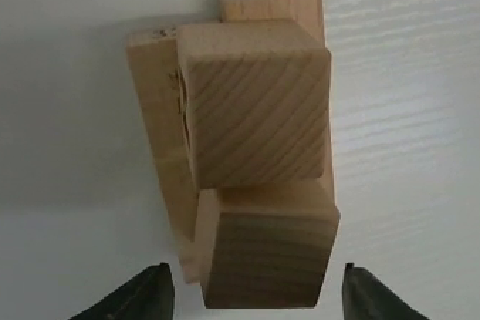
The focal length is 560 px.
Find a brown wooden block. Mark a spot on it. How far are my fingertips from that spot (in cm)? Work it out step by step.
Where the fingertips would meet: pixel (254, 276), depth ≈ 14.9 cm
Brown wooden block: pixel (256, 78), depth ≈ 11.3 cm
Ahead = object depth − fingertip depth = 11.3 − 14.9 = -3.6 cm
Right of the fingertips ≈ 0.2 cm
Down from the fingertips ≈ -4.5 cm
Distance = √(ahead² + right² + down²) = √((-3.6)² + 0.2² + (-4.5)²) = 5.8 cm
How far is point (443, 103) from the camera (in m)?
0.17
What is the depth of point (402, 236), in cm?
19.8
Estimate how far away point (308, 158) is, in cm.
12.4
